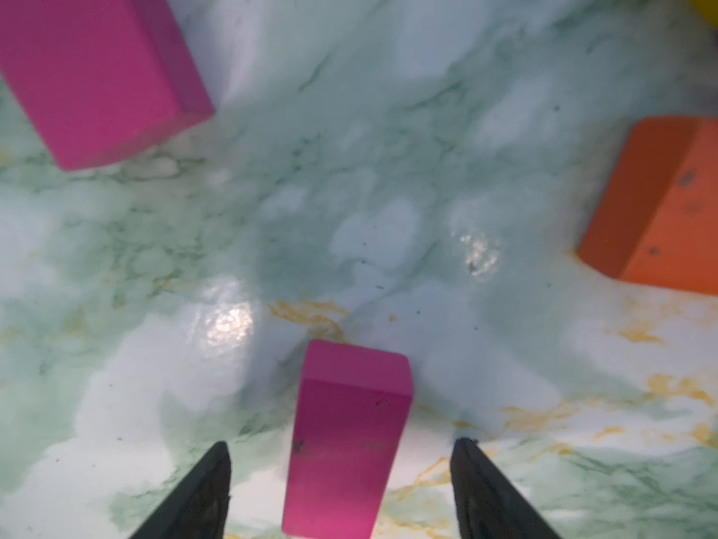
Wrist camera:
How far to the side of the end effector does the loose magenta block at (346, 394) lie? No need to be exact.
Close to 3 millimetres right.
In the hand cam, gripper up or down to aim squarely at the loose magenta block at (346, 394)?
Up, in its own frame.
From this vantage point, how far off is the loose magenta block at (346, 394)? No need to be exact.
The camera is 78 millimetres from the loose magenta block at (346, 394).
